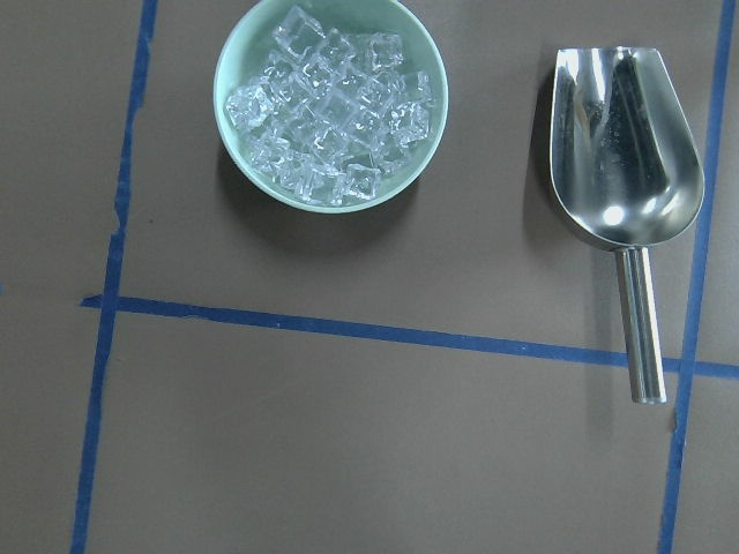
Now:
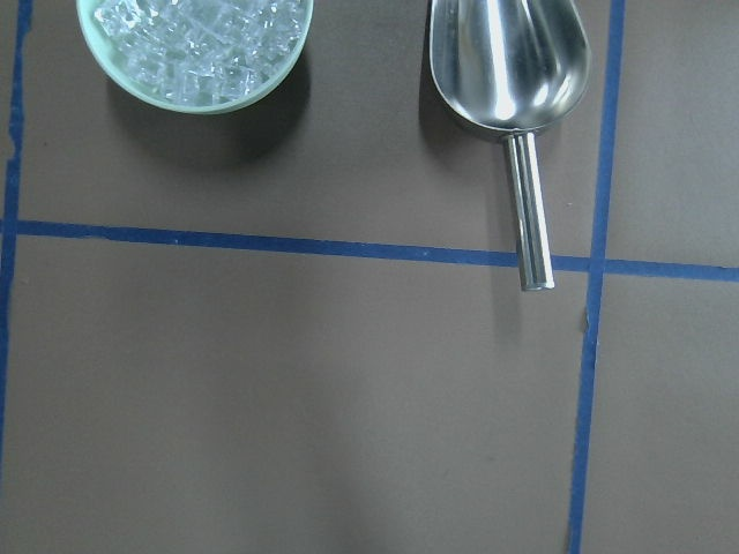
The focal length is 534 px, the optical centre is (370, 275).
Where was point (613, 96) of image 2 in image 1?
[709, 204]
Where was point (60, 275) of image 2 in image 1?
[158, 354]
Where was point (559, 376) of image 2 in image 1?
[646, 474]
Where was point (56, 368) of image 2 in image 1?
[147, 448]
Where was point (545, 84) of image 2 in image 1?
[654, 196]
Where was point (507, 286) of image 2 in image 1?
[601, 384]
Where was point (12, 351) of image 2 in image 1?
[103, 429]
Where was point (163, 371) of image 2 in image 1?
[257, 455]
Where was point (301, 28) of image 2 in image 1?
[429, 133]
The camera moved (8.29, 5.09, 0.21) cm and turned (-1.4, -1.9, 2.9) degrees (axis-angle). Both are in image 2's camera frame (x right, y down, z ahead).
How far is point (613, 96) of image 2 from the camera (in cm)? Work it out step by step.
Match in image 1: (709, 204)
Lens distortion: small
With the camera's turn undone = (709, 204) rotated by (1.4, 1.9, -2.9) degrees = (731, 171)
Parallax in x = 731 - 613 = 118 px
Pixels from centre = 731 - 370 = 361 px
Depth = (focal length · move right - pixels from centre · move ahead) / parallax = (534 · 8.29 - 361 · 0.21) / 118 = (4426.86 - 75.81) / 118 = 4351.05 / 118 = 36.9 cm
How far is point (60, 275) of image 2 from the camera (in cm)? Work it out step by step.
Match in image 1: (158, 354)
Lens distortion: small
With the camera's turn undone = (158, 354) rotated by (1.4, 1.9, -2.9) degrees = (183, 350)
Parallax in x = 183 - 60 = 123 px
Pixels from centre = 183 - 370 = -187 px
Depth = (focal length · move right - pixels from centre · move ahead) / parallax = (534 · 8.29 - (-187) · 0.21) / 123 = (4426.86 - (-39.27)) / 123 = 4466.13 / 123 = 36.3 cm
